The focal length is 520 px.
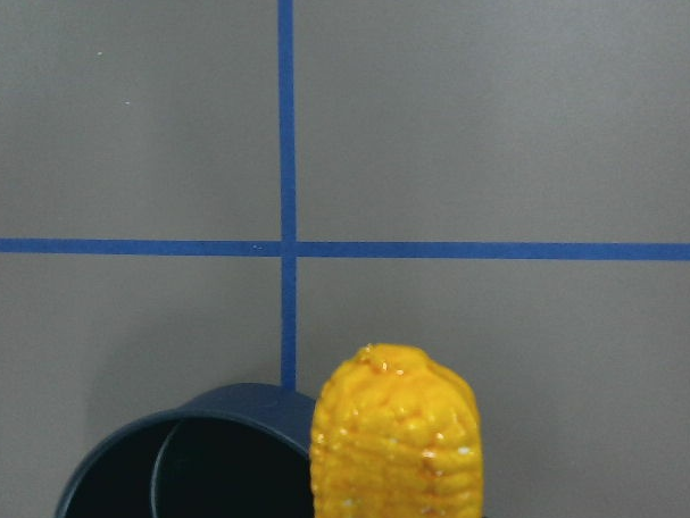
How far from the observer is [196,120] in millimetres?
346

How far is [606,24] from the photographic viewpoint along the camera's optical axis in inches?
12.00

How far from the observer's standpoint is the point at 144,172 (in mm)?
352

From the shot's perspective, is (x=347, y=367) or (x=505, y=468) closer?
(x=347, y=367)

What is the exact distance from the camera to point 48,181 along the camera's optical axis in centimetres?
36.4

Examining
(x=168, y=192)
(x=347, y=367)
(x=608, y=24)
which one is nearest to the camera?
(x=347, y=367)

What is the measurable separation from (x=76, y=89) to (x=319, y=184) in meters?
0.18

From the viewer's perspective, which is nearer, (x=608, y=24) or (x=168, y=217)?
(x=608, y=24)

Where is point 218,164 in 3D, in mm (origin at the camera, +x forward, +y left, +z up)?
(344, 83, 62)

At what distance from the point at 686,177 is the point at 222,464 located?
0.32m

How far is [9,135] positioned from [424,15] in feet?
0.97

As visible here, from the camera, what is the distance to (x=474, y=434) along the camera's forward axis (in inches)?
5.88

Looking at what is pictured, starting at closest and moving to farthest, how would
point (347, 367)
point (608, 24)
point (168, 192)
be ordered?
point (347, 367)
point (608, 24)
point (168, 192)

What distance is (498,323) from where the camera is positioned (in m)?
0.32

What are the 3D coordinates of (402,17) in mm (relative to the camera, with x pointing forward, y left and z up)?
(323, -36, 149)

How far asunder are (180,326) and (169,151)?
0.12 m

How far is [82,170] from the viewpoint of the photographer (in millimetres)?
360

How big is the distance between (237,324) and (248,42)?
18.3 centimetres

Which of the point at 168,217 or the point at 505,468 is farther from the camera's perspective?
the point at 168,217

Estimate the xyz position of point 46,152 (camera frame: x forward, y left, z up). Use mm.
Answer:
(364, 207, 74)

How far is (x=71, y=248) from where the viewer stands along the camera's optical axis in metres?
0.36

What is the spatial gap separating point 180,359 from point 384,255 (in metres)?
0.15

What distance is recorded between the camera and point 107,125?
0.36 m
